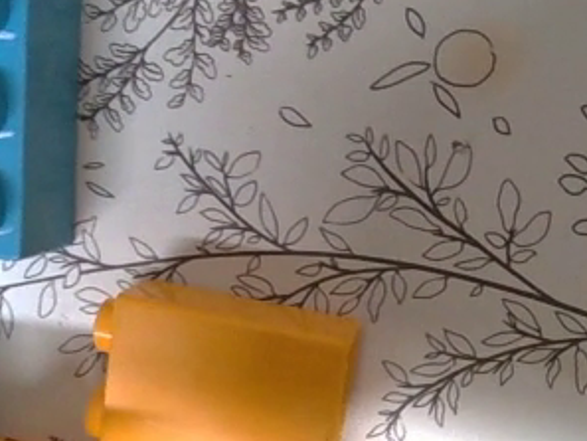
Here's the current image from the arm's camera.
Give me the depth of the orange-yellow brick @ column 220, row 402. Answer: Estimated at 120 mm.
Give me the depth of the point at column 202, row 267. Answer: Estimated at 135 mm.
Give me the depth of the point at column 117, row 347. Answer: Estimated at 123 mm.
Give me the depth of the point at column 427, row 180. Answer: Estimated at 126 mm.
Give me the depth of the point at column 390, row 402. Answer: Estimated at 131 mm.
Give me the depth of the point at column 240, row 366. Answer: Estimated at 119 mm.
